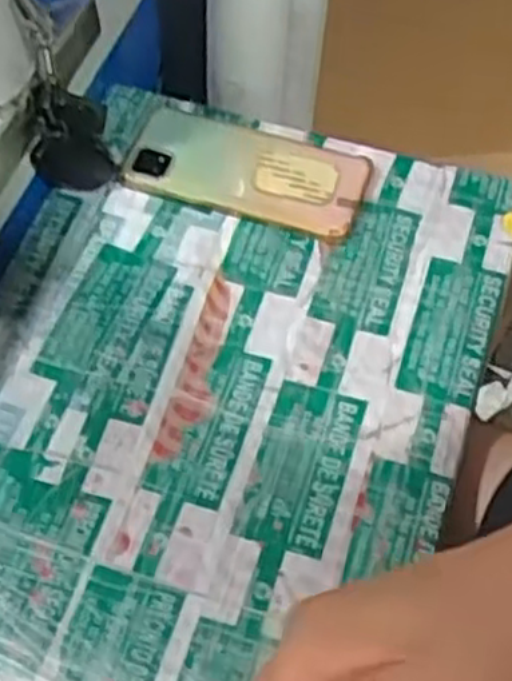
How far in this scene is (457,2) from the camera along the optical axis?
121.9 cm

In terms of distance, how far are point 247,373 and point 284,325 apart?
43 millimetres

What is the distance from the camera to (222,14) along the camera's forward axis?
27.55 inches

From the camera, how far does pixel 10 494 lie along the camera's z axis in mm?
551

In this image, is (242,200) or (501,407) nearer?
(242,200)

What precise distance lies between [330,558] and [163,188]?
0.960ft

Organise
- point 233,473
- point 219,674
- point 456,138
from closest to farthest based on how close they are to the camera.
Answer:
point 219,674
point 233,473
point 456,138

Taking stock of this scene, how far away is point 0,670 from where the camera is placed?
1.627ft

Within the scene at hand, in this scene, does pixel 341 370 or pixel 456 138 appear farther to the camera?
pixel 456 138

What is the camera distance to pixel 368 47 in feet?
4.207

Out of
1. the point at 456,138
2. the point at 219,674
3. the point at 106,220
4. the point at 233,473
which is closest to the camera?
the point at 219,674

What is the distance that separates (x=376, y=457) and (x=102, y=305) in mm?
205

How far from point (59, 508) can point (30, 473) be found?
0.029m

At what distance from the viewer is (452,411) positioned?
58.1 centimetres

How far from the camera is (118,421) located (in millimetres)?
578

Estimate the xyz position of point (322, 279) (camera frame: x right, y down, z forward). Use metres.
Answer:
(0.045, -0.039, 0.636)

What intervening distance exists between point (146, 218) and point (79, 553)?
0.810ft

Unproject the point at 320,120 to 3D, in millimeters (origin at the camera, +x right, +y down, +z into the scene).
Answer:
(91, -306, 1369)

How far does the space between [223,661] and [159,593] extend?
0.053m

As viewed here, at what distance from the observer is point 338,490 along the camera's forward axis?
554 millimetres

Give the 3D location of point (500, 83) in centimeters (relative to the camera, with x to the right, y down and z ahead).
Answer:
(33.2, -34.5, 131.1)

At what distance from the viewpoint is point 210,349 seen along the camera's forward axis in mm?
611

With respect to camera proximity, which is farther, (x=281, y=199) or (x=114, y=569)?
(x=281, y=199)
